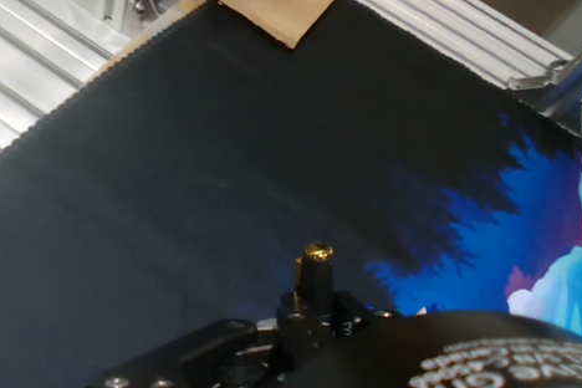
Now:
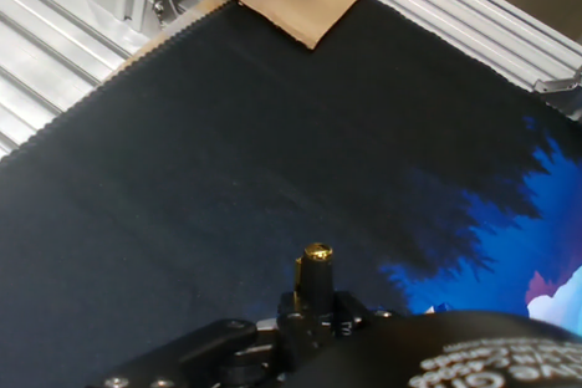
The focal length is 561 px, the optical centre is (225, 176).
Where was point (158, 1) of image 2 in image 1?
[139, 1]
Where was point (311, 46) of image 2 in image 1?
[291, 46]
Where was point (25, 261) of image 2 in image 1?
[13, 268]
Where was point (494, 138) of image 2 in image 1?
[470, 135]
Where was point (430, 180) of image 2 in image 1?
[412, 178]
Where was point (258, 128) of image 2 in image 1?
[242, 129]
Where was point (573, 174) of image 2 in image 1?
[546, 169]
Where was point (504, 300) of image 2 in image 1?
[485, 295]
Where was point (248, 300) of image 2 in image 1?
[239, 301]
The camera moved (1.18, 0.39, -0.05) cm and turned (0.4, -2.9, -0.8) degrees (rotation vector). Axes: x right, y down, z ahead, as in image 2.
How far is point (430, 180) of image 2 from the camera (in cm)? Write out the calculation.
In image 1: (412, 178)
Lens distortion: small
Without the rotation = (412, 178) rotated by (-0.4, 2.9, 0.8) degrees = (444, 185)
Parallax in x = 444 − 430 = 14 px
Pixels from centre = 444 − 225 = 219 px
Depth = (focal length × move right − pixels from centre × move ahead) / parallax = (561 × 1.18 − 219 × (-0.05)) / 14 = (661.98 − (-10.95)) / 14 = 672.93 / 14 = 48.1 cm
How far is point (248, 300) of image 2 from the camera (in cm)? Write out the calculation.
In image 1: (239, 301)
Lens distortion: small
Without the rotation = (239, 301) rotated by (-0.4, 2.9, 0.8) degrees = (266, 306)
Parallax in x = 266 − 248 = 18 px
Pixels from centre = 266 − 225 = 41 px
Depth = (focal length × move right − pixels from centre × move ahead) / parallax = (561 × 1.18 − 41 × (-0.05)) / 18 = (661.98 − (-2.05)) / 18 = 664.03 / 18 = 36.9 cm
